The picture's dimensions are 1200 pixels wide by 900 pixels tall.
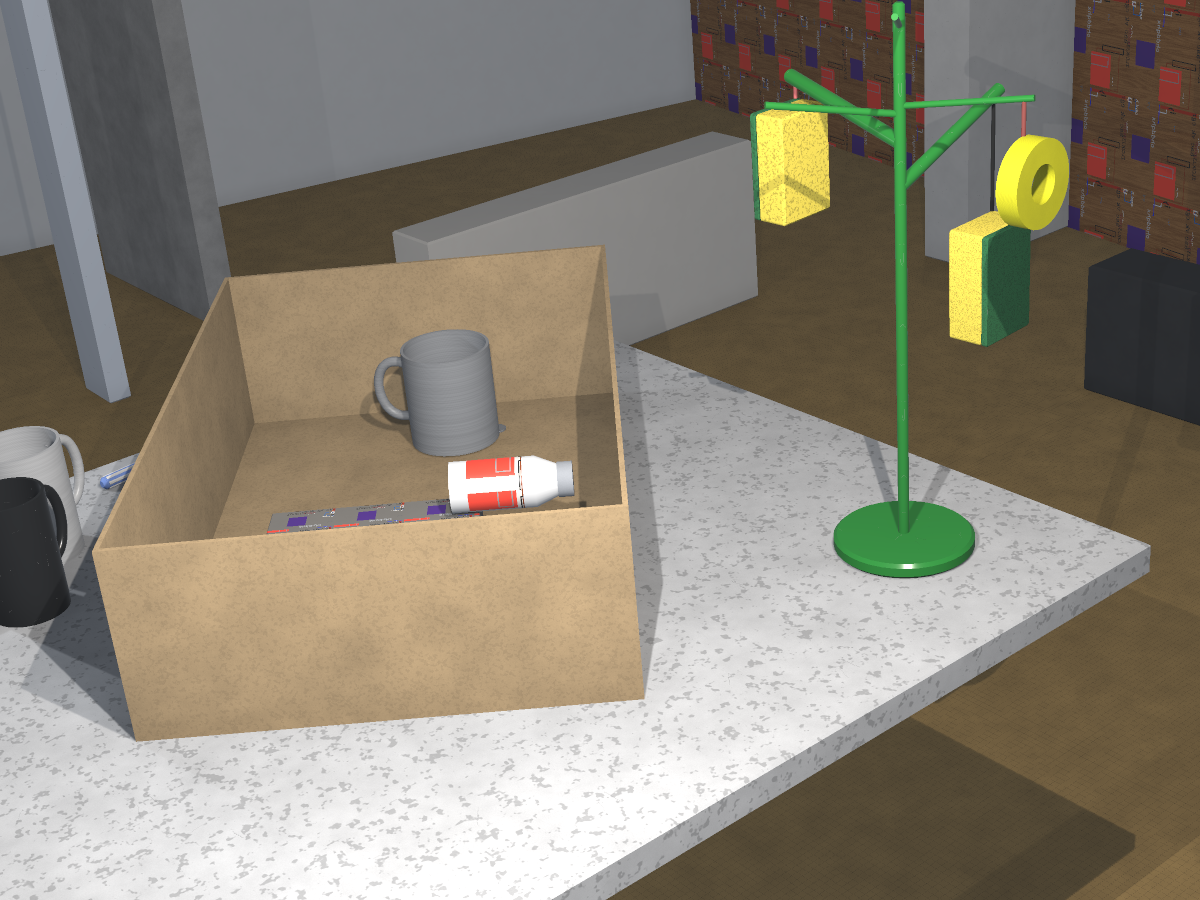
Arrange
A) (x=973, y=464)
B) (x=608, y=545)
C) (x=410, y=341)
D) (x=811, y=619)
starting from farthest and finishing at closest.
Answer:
(x=973, y=464), (x=410, y=341), (x=811, y=619), (x=608, y=545)

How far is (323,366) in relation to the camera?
6.234 feet

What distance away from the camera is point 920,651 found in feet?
4.640

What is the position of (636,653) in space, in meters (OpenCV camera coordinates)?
(0.028, 0.157, 1.367)

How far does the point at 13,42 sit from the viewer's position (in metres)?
3.434

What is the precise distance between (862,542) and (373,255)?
119.21 inches

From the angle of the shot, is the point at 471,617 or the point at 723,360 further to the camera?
the point at 723,360

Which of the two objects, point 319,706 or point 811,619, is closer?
point 319,706

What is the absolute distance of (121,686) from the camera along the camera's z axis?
1.465m

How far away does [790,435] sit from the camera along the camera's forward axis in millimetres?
1795

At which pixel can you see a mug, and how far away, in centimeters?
(445, 392), 177.5 centimeters

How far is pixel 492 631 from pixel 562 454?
0.459 m

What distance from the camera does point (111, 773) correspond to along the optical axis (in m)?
1.353

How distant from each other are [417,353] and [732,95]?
3.688 metres

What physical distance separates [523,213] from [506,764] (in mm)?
2251

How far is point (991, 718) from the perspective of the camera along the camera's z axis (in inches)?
95.31

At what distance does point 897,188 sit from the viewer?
1427 millimetres

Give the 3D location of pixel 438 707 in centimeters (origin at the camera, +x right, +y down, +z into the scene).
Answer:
(-12.6, 20.1, 138.3)
